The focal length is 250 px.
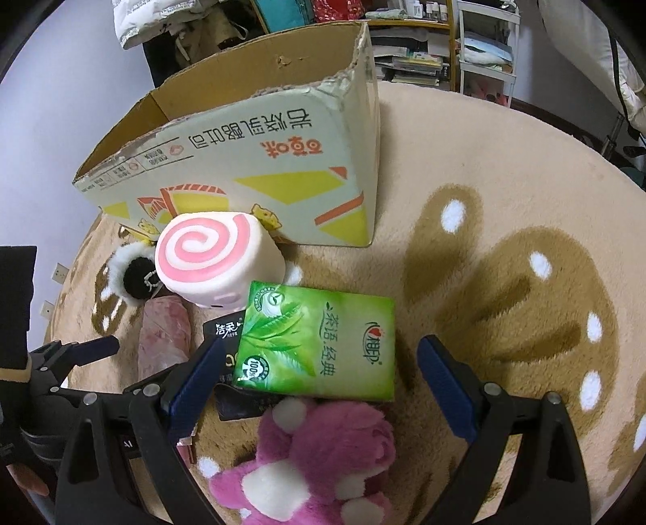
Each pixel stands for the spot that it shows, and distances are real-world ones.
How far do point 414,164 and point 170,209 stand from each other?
0.625 feet

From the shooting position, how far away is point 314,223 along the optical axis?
0.142 metres

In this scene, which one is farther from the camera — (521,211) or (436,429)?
(521,211)

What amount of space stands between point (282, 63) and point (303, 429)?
0.843 feet

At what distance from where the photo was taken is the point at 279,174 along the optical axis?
108 millimetres

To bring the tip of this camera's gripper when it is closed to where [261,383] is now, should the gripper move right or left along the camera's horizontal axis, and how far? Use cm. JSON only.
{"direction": "left", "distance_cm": 2.7}

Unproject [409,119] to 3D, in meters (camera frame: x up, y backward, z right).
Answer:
(0.151, -0.210, 0.088)

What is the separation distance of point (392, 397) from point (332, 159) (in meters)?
0.107

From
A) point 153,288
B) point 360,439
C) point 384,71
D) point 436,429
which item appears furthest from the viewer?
point 384,71

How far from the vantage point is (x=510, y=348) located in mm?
109

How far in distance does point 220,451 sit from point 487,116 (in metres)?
0.394

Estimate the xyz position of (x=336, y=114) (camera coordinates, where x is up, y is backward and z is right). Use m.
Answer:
(0.053, -0.075, 0.005)

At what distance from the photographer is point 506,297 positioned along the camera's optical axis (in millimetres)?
122

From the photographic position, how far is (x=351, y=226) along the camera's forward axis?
0.139 meters

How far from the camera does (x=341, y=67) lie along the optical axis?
15.8 centimetres

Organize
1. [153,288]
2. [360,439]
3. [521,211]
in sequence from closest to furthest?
[360,439], [521,211], [153,288]

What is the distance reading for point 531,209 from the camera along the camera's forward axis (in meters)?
0.138

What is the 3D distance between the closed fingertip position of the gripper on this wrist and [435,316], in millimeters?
65

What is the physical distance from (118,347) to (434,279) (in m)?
0.274

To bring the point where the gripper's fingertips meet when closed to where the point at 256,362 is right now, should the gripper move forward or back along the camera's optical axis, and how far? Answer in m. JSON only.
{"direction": "back", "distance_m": 0.029}

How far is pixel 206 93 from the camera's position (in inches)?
7.43

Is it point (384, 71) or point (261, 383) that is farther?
point (384, 71)

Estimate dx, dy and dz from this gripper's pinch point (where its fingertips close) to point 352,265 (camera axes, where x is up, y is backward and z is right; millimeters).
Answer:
(38, -30, 18)

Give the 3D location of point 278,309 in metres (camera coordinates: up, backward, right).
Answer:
(-0.019, -0.113, -0.020)

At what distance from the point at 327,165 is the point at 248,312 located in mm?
75

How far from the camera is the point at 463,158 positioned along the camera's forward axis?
0.173 meters

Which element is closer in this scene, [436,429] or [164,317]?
[436,429]
